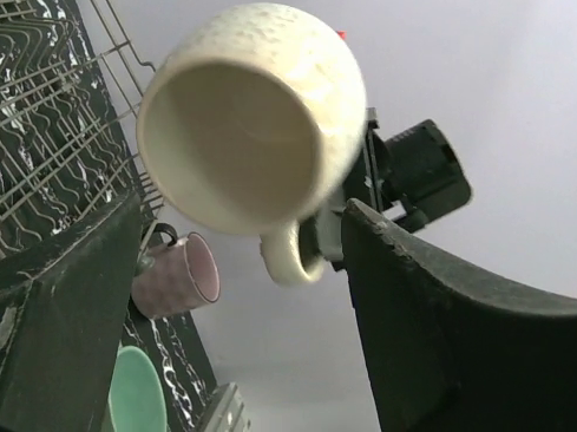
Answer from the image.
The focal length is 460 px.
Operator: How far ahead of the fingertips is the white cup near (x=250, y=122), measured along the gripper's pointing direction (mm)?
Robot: ~60 mm
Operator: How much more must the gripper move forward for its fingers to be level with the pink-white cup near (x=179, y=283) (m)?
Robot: ~0.145 m
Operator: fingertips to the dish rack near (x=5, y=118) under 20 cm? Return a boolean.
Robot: False
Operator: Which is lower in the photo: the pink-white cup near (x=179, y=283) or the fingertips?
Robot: The pink-white cup near (x=179, y=283)
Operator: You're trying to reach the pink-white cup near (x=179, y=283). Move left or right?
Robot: Left
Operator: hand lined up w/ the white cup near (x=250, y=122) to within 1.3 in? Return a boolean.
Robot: True
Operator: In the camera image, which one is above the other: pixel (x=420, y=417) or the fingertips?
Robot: The fingertips
